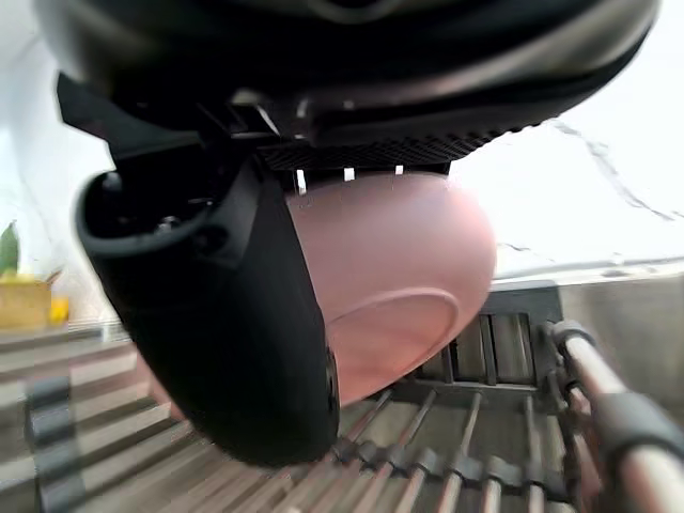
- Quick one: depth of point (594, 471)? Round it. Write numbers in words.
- Seven centimetres.
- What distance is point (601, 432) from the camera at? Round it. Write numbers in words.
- Seven centimetres.
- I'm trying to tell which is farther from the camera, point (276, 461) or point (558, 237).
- Point (558, 237).
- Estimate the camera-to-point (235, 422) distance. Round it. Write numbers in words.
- Seven centimetres.
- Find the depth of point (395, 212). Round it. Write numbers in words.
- Eleven centimetres.
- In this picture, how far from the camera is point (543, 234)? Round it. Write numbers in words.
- Thirty-five centimetres.
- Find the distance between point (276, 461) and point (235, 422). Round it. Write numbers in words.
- Two centimetres.
